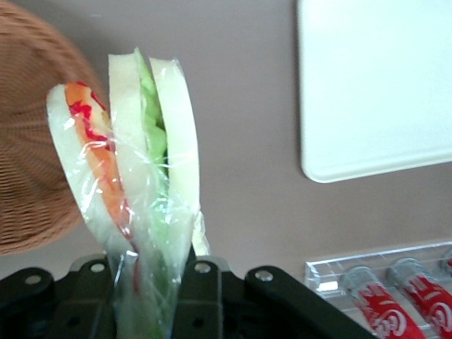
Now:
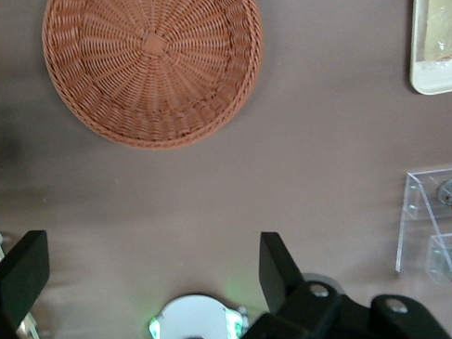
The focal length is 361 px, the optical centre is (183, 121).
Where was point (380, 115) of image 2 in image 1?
[273, 203]
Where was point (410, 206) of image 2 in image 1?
hidden
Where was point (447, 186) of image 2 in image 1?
[350, 275]
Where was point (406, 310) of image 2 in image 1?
on the gripper
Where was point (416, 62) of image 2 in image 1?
[307, 147]
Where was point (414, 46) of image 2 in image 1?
[304, 131]
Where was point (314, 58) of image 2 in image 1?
hidden
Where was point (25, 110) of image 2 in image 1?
out of view
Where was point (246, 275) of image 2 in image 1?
out of view
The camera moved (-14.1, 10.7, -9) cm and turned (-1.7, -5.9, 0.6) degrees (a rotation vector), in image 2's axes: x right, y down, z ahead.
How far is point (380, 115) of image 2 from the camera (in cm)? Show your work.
Match in image 1: (273, 203)
Lens distortion: small
Corrected for the turn = (273, 203) rotated by (1.7, 5.9, -0.6) degrees = (314, 193)
Disparity in y = 193 - 115 = 78 px
Pixels from centre = 193 - 121 = 72 px
Depth = (focal length * move down - pixels from centre * move ahead) / disparity = (361 * 10.7 - 72 * (-9)) / 78 = (3862.7 - (-648)) / 78 = 4510.7 / 78 = 57.8 cm
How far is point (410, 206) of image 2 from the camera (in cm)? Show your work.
Match in image 1: hidden, so can't triangulate
Depth by eye ≈ 63.8 cm
